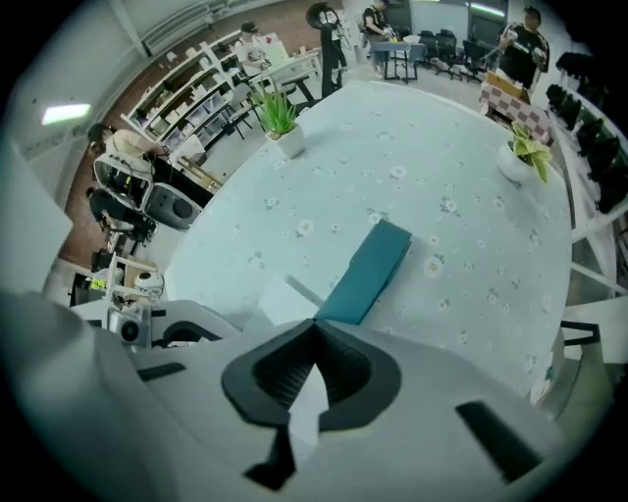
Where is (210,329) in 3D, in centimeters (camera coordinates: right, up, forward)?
(-9.8, -7.7, 10.9)

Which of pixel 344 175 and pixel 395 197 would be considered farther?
pixel 344 175

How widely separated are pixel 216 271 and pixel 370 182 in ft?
0.87

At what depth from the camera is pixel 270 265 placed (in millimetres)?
183

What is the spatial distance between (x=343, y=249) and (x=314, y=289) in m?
0.06

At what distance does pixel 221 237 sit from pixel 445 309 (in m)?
0.33

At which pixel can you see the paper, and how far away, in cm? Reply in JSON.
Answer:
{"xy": [279, 300], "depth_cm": 16.3}

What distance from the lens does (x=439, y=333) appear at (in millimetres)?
105

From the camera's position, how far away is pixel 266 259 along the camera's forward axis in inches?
7.38

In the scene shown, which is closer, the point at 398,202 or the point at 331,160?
the point at 398,202

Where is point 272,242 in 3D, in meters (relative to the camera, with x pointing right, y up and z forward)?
(-0.059, 0.006, 0.193)

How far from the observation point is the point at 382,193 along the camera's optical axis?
168mm

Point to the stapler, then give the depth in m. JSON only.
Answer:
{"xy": [369, 271], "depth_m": 0.107}

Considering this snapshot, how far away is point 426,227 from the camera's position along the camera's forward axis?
0.14 metres

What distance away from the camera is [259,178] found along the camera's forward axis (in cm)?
24.9

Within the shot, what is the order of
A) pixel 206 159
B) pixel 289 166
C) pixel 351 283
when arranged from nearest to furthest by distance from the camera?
pixel 351 283 < pixel 289 166 < pixel 206 159

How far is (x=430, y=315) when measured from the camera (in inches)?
4.47

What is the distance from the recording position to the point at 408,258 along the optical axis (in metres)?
0.14

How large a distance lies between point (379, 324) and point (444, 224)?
5.12 inches
